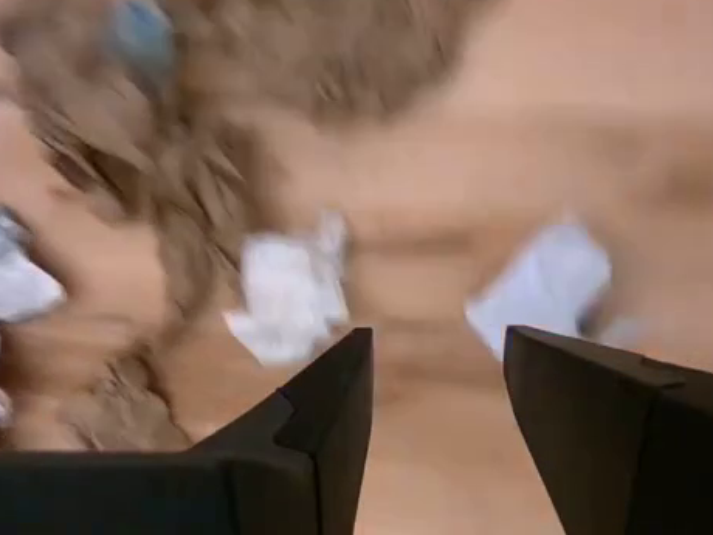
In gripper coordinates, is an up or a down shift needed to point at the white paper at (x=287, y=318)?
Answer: You'd move down.
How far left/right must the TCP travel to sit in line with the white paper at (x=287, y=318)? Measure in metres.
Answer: My estimate is 0.061 m to the left.
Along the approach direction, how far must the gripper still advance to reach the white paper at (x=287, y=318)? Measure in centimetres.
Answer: 12.3 cm along the approach axis.
